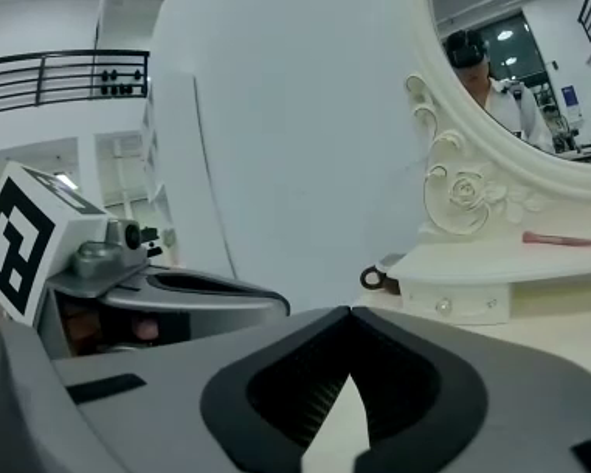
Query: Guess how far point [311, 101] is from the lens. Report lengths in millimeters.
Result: 571 millimeters
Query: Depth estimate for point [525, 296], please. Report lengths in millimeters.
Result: 262 millimeters
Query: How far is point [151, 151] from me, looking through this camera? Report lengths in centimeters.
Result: 130.8 centimeters
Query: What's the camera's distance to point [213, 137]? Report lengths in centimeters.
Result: 111.9 centimeters
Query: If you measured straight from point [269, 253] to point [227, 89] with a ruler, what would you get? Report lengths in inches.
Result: 28.6 inches
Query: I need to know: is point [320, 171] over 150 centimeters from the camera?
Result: no
